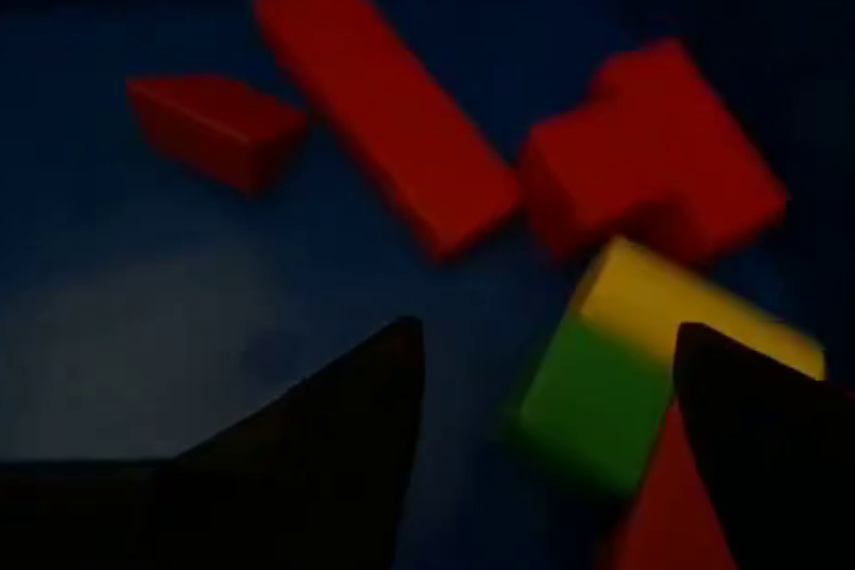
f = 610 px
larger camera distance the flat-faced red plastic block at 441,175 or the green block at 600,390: the flat-faced red plastic block
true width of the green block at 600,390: 1in
